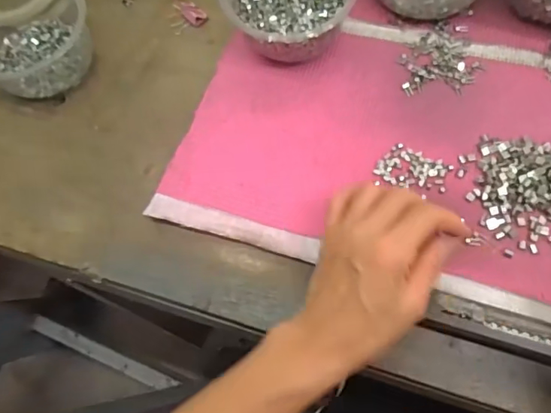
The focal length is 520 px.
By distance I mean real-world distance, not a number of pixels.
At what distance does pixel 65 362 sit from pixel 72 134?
0.746 m

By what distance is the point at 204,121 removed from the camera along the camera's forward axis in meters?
0.448

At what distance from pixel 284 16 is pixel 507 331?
31.3 centimetres

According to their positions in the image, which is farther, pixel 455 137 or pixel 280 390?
pixel 455 137

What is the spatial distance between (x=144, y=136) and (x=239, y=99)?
92 mm

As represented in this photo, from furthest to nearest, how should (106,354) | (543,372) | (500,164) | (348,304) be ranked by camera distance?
(106,354) > (500,164) > (543,372) > (348,304)

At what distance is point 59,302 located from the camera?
1.115 metres

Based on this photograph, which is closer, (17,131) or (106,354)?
(17,131)

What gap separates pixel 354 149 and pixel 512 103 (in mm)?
144

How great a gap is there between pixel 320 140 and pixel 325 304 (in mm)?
158

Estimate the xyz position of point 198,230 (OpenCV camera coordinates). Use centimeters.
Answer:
(-6.0, 1.8, 41.7)

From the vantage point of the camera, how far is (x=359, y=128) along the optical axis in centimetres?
43.3

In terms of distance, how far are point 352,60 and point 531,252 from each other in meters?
0.224

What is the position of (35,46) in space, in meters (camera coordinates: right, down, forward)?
(-0.221, -0.151, 0.492)

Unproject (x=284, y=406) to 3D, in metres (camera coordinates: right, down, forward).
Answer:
(0.007, 0.118, 0.316)

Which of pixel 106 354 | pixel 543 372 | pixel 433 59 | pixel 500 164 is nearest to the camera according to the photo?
pixel 543 372

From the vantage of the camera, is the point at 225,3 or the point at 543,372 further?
the point at 225,3

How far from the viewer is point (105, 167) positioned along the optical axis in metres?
0.457

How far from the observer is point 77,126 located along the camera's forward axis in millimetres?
476

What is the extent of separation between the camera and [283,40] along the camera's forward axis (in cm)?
42.1

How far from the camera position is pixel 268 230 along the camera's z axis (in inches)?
15.96

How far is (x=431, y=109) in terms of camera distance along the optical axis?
0.431 meters

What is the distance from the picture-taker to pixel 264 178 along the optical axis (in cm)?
42.4
